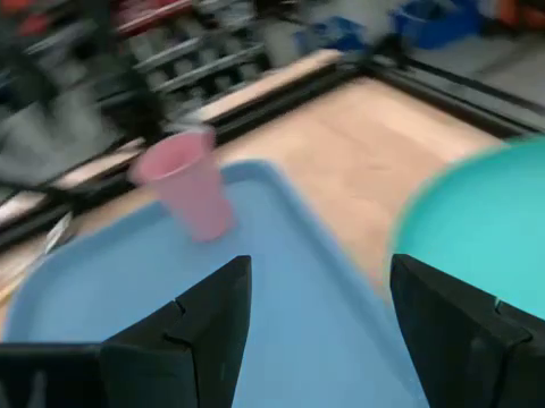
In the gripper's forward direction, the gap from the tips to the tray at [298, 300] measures 181 millimeters.
